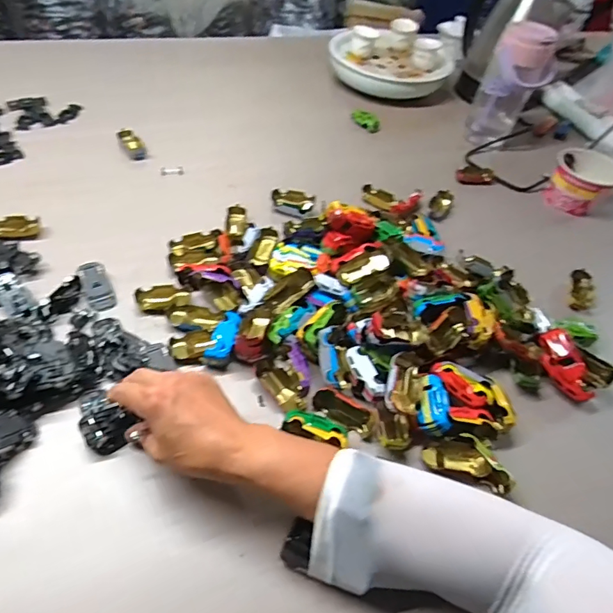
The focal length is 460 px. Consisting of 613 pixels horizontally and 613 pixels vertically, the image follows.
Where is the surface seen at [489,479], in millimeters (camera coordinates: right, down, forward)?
(170, 164, 440)

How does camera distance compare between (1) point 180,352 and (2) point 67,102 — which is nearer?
(1) point 180,352

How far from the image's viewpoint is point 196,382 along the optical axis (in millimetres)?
379

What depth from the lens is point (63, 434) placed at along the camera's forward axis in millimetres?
413

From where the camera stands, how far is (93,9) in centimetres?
191.7

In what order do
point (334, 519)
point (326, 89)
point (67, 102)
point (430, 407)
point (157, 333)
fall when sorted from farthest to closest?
point (326, 89) > point (67, 102) > point (157, 333) > point (430, 407) > point (334, 519)

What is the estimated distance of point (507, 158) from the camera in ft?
2.770

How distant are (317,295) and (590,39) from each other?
3.589 feet

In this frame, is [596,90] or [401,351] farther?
[596,90]

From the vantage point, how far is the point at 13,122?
28.99 inches

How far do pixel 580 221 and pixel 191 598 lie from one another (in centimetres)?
74.8

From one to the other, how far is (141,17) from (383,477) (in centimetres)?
223.4

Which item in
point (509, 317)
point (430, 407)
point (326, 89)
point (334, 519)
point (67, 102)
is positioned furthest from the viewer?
point (326, 89)

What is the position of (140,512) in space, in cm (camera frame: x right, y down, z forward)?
(-14.5, 18.0, 38.0)

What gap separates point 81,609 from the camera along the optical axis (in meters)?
0.334

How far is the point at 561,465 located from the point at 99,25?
227.5 cm

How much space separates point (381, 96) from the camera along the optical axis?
0.958m

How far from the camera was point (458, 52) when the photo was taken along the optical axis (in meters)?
1.037

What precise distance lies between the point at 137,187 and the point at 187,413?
46.8 centimetres

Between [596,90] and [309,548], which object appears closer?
[309,548]

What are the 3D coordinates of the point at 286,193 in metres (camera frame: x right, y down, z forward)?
(-0.032, -0.166, 0.688)

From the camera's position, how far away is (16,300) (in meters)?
0.484

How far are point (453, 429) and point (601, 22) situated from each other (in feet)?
5.448
